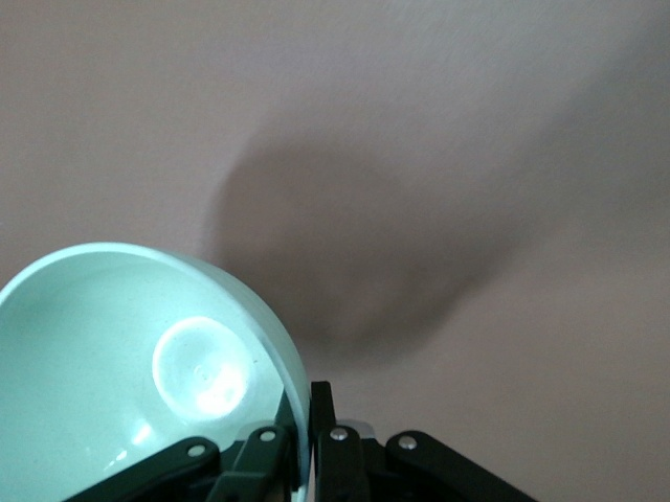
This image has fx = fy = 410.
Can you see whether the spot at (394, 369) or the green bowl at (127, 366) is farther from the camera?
The spot at (394, 369)
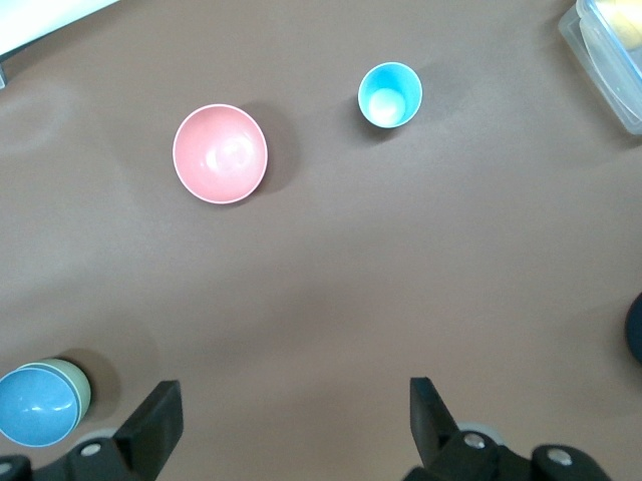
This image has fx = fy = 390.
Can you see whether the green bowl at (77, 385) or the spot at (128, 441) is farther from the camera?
The green bowl at (77, 385)
